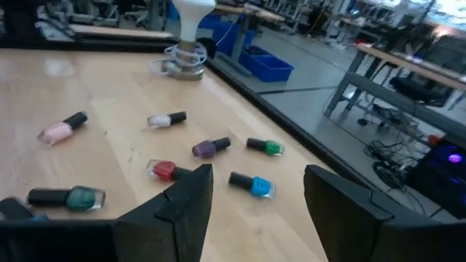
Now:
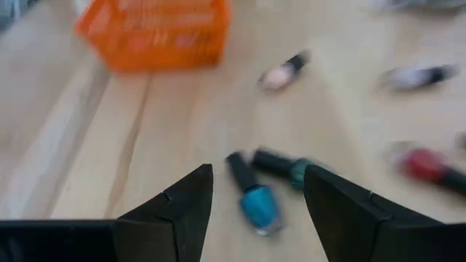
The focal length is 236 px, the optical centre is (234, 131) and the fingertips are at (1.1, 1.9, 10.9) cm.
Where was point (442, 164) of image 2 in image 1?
[179, 168]
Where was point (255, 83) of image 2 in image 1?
[36, 139]
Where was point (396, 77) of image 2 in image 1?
[155, 120]
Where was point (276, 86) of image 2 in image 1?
[55, 141]
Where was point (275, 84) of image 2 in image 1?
[54, 138]
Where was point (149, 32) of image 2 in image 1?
out of view
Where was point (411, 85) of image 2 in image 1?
[165, 124]
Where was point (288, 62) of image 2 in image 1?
[65, 121]
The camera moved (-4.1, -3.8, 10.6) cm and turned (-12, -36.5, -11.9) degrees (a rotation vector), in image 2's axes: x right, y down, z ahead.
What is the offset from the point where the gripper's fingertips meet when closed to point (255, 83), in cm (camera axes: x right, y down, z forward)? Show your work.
Same point in image 1: (36, 139)
Lens distortion: small, but the parallax is too slight for a reliable depth
Depth by eye ~ 25.2 cm
Right of the camera = (x - centre x) * depth / focal length = (255 - 234) * 25.2 / 236 = 2.2 cm
Down from the camera = (y - centre y) * depth / focal length = (83 - 131) * 25.2 / 236 = -5.1 cm
From the fingertips = (right, down, depth) - fingertips = (2.2, -5.1, 25.2) - (1.1, 1.9, 10.9) = (1.1, -7.0, 14.3) cm
Is that point where the fingertips would close? no
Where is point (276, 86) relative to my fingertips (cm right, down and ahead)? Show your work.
Same point in image 1: (55, 141)
Lens distortion: small
With the camera's turn undone = (55, 141) rotated by (12, 36.5, 11.9) degrees = (235, 77)
Disparity in x = 235 - 276 = -41 px
Pixels from centre = 235 - 234 = 1 px
Depth = (focal length * move right - pixels from centre * move ahead) / disparity = (236 * (-4.1) - 1 * 10.6) / (-41) = (-967.6 - 10.6) / (-41) = -978.2 / (-41) = 23.9 cm
Right of the camera = (x - centre x) * depth / focal length = (276 - 234) * 23.9 / 236 = 4.3 cm
Down from the camera = (y - centre y) * depth / focal length = (86 - 131) * 23.9 / 236 = -4.6 cm
From the fingertips = (right, down, depth) - fingertips = (4.3, -4.6, 23.9) - (1.1, 1.9, 10.9) = (3.2, -6.5, 13.0) cm
Is that point where the fingertips would close? no
